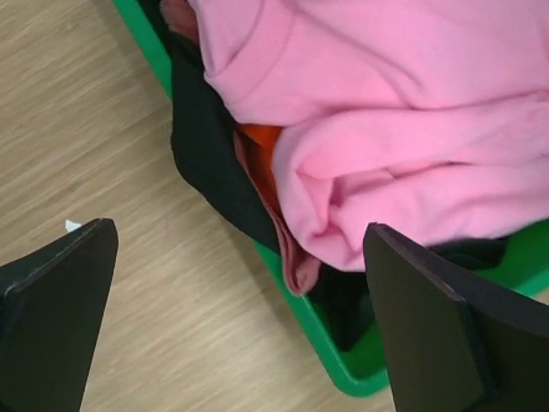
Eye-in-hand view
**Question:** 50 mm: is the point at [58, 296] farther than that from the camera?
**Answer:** Yes

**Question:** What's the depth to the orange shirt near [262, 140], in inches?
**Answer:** Estimated at 10.5 in.

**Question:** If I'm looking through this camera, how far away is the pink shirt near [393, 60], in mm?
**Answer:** The camera is 235 mm from the pink shirt near [393, 60].

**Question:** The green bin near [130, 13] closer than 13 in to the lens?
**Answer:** Yes

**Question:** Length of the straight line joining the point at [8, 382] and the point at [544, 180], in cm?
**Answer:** Around 31.1 cm.

